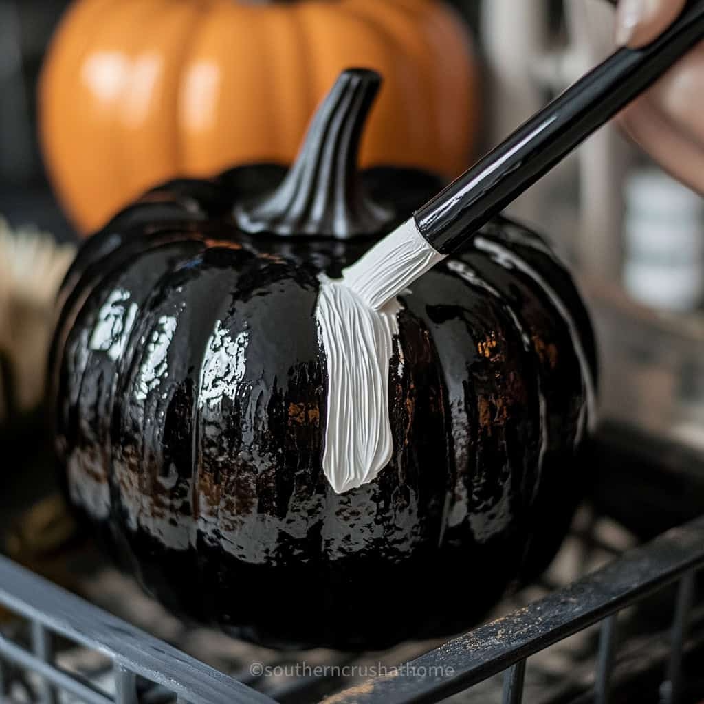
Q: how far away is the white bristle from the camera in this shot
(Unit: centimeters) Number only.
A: 37.8
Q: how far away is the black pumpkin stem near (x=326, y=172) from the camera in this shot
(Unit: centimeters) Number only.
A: 42.2
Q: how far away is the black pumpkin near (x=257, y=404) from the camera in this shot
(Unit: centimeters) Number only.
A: 38.6
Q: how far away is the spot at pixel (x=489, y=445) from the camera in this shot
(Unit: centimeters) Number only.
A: 39.9
